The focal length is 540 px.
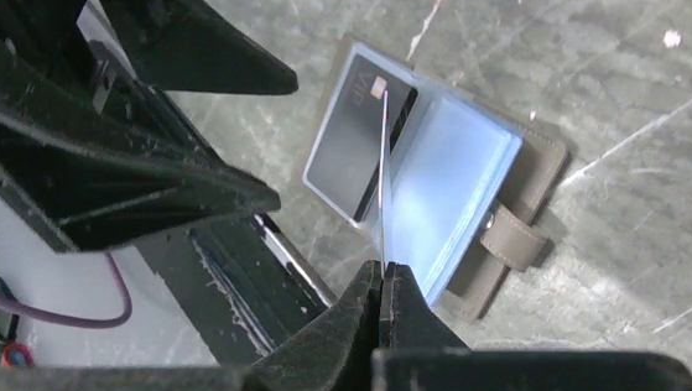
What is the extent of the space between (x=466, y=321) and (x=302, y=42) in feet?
0.690

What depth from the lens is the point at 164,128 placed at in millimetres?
462

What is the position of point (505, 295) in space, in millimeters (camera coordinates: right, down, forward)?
(82, 51, 267)

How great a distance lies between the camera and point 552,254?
0.250 metres

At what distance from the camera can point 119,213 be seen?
217 millimetres

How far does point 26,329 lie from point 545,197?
0.654 m

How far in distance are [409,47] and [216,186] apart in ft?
0.500

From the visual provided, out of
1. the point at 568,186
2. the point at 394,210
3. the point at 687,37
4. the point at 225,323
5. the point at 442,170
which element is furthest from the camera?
the point at 225,323

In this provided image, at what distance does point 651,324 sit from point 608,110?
9.7 centimetres

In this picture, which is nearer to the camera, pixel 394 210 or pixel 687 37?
pixel 687 37

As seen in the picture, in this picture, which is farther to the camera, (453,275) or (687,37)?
(453,275)

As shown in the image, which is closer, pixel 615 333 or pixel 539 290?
pixel 615 333

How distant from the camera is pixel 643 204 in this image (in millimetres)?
222

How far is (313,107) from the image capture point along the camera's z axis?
359 mm

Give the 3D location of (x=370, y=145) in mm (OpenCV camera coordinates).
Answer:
(15, -29, 311)

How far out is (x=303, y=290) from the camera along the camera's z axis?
0.364 metres

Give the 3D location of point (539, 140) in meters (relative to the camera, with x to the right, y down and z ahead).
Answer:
(0.095, -0.027, 0.254)

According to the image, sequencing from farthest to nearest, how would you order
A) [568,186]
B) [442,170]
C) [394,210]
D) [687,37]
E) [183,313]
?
[183,313], [394,210], [442,170], [568,186], [687,37]

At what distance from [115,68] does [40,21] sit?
30.3 centimetres

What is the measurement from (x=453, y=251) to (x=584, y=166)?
7.4 cm

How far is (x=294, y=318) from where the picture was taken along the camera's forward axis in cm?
37.1

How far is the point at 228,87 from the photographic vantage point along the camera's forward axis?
26.7 centimetres

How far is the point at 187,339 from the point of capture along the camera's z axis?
45.0 centimetres
